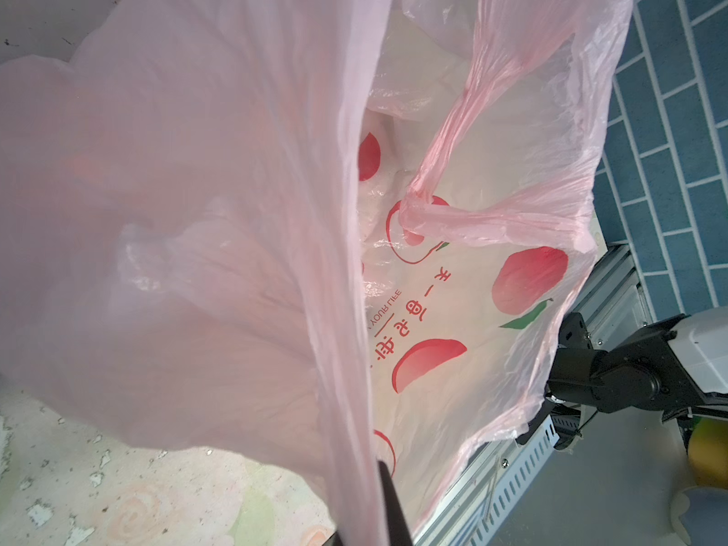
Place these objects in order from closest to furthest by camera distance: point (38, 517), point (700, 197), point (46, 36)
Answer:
point (38, 517)
point (46, 36)
point (700, 197)

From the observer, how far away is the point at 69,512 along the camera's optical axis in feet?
0.605

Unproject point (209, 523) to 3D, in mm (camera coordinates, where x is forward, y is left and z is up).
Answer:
(216, 111, -170)

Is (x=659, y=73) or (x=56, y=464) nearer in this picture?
(x=56, y=464)

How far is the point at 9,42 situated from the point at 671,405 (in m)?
0.556

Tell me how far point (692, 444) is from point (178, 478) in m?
0.859

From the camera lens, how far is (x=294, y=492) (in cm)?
24.3

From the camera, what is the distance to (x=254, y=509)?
9.04 inches

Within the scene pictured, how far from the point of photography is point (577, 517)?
1.313 feet

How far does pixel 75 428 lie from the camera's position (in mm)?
191

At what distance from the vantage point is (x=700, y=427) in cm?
56.3

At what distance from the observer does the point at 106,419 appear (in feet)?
0.654

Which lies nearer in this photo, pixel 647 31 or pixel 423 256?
pixel 423 256

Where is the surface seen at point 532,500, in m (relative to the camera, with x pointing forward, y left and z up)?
(0.364, -0.213, -0.267)

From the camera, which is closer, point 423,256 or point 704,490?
point 423,256

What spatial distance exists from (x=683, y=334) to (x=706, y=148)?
13.76 inches

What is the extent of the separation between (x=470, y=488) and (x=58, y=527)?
344 millimetres

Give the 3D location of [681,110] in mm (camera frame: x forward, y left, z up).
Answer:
(434, -450, 215)

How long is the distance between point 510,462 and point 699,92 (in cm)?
52.6

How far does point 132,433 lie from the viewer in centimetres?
20.4

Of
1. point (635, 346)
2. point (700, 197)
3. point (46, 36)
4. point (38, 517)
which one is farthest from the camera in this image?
point (700, 197)

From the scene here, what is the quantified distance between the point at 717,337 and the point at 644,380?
0.064 metres

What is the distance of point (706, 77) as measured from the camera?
0.406m
